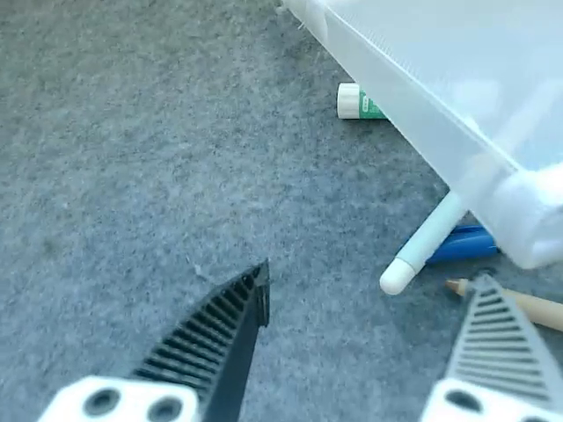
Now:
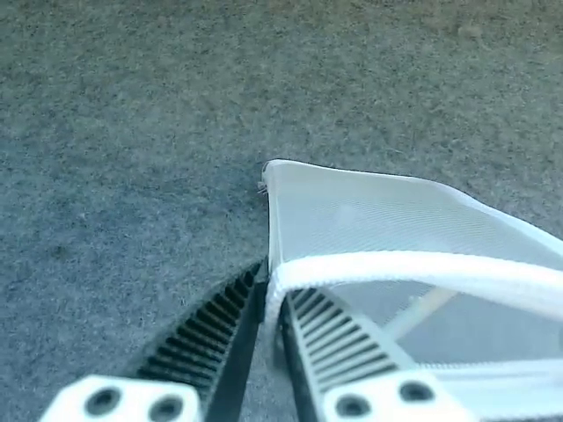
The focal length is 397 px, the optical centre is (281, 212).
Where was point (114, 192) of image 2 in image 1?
[92, 172]
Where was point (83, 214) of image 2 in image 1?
[65, 204]
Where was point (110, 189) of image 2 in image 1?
[87, 170]
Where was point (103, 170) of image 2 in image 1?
[76, 154]
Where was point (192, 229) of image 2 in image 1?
[180, 180]
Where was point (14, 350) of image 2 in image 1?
[24, 366]
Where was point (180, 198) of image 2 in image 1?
[160, 152]
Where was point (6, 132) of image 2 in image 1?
out of view
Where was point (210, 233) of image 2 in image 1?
[201, 177]
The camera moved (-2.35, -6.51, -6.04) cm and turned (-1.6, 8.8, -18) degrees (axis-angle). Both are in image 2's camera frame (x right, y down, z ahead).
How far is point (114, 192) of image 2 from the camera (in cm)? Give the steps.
Same point in image 1: (92, 172)
Lens distortion: small
With the camera's turn undone = (92, 172) rotated by (1.6, -8.8, 18) degrees = (37, 85)
Parallax in y = 85 - 192 = -107 px
Pixels from centre = 85 - 212 = -127 px
Depth = (focal length * move down - pixels from centre * move ahead) / parallax = (397 * (-6.51) - (-127) * (-6.04)) / (-107) = (-2584.47 - 767.08) / (-107) = -3351.55 / (-107) = 31.3 cm
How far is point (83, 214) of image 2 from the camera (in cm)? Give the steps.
Same point in image 1: (65, 204)
Lens distortion: small
With the camera's turn undone = (65, 204) rotated by (1.6, -8.8, 18) degrees = (-5, 108)
Parallax in y = 108 - 214 = -106 px
Pixels from centre = 108 - 212 = -104 px
Depth = (focal length * move down - pixels from centre * move ahead) / parallax = (397 * (-6.51) - (-104) * (-6.04)) / (-106) = (-2584.47 - 628.16) / (-106) = -3212.63 / (-106) = 30.3 cm
